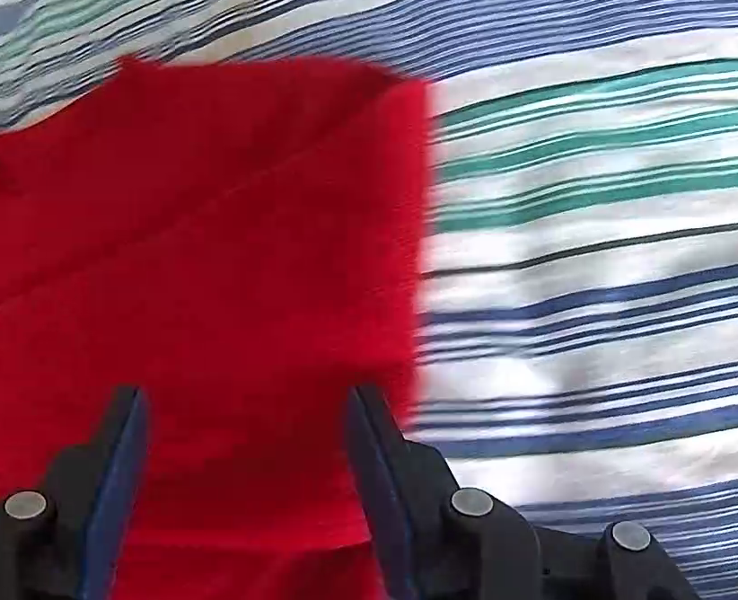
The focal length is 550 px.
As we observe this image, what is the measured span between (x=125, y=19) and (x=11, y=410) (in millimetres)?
237

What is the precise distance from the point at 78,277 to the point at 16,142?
0.134 metres

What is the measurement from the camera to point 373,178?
0.162 metres

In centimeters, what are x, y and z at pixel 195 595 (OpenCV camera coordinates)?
(-4.5, 8.7, 13.7)

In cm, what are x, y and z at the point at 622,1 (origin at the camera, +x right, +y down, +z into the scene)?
(10.1, -10.5, 16.9)

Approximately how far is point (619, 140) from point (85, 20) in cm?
32.8

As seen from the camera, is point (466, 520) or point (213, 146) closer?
point (466, 520)

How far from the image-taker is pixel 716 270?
0.437ft

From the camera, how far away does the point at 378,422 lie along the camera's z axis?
0.337 ft

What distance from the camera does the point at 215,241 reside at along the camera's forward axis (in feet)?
0.559

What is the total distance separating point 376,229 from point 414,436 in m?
0.058

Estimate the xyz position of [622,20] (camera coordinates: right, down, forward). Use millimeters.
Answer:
(98, -95, 167)

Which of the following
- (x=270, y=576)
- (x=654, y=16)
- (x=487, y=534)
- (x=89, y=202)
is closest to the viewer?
(x=487, y=534)

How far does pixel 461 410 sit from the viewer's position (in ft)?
0.475

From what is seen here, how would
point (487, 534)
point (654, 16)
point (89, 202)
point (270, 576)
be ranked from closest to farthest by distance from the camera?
point (487, 534) → point (270, 576) → point (654, 16) → point (89, 202)

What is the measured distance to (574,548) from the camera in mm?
77

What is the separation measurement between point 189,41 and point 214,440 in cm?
19.6

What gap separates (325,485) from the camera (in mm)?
136

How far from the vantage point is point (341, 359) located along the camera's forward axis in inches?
5.79

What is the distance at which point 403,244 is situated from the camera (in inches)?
6.17

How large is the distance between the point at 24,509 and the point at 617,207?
6.26 inches

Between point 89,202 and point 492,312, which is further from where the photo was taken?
point 89,202
